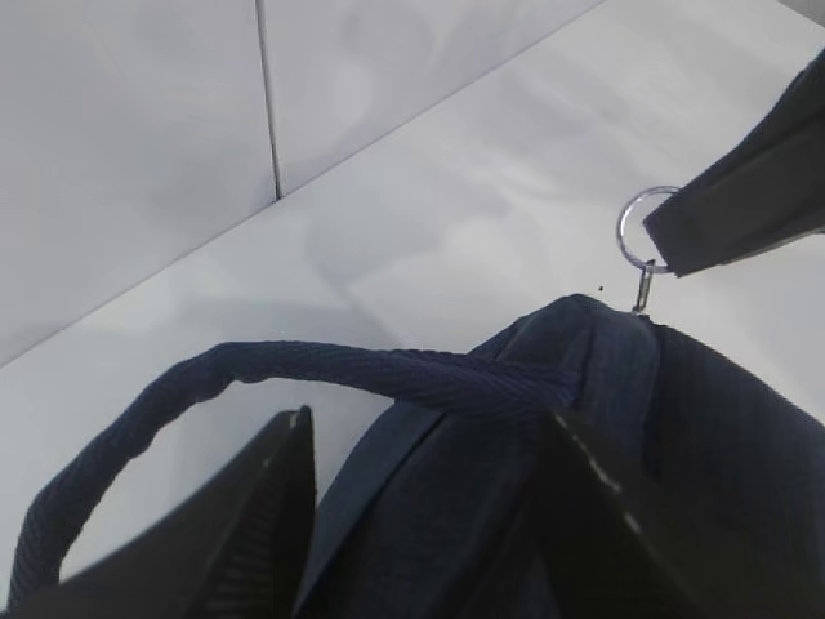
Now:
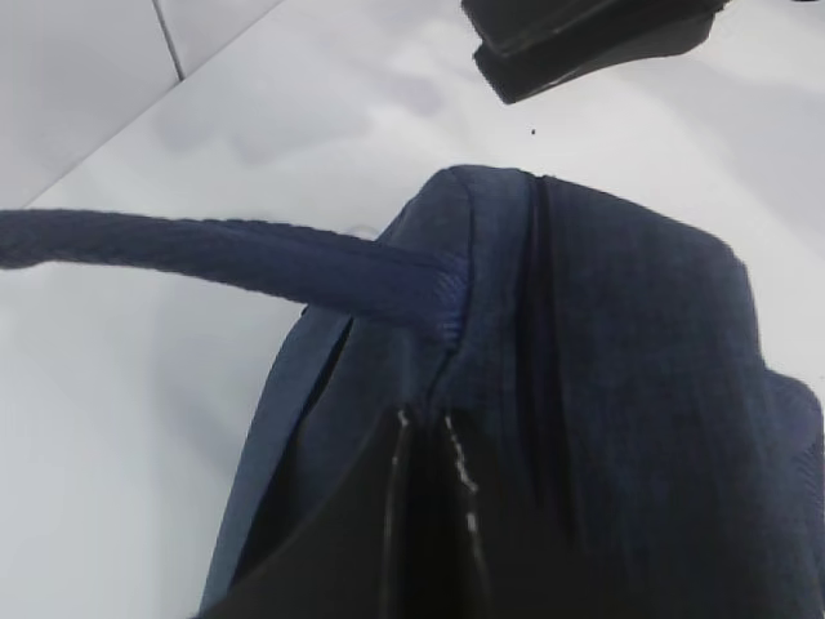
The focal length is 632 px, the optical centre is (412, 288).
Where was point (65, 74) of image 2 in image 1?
[190, 178]
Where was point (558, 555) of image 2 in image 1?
on the gripper
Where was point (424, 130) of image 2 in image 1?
[503, 258]
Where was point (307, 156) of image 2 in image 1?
[391, 271]
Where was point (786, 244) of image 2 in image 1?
out of view
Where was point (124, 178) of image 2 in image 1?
[223, 274]
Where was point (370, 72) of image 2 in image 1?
[457, 200]
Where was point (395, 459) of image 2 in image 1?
on the gripper
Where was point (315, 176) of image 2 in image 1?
[396, 290]
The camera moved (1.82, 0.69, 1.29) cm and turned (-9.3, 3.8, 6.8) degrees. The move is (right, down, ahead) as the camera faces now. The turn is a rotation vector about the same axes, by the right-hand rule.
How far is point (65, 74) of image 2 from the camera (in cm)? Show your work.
Same point in image 1: (190, 178)
Lens distortion: small
Corrected for the turn = (190, 178) rotated by (9.3, -3.8, -6.8) degrees = (113, 96)
Disparity in x = 113 - 65 = 48 px
Pixels from centre = 113 - 412 = -299 px
Depth = (focal length * move right - pixels from centre * move ahead) / disparity = (632 * 1.82 - (-299) * 1.29) / 48 = (1150.24 - (-385.71)) / 48 = 1535.95 / 48 = 32.0 cm
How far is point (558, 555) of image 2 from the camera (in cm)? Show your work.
Same point in image 1: it moves with the camera, so can't triangulate
Estimated depth ~ 7.8 cm
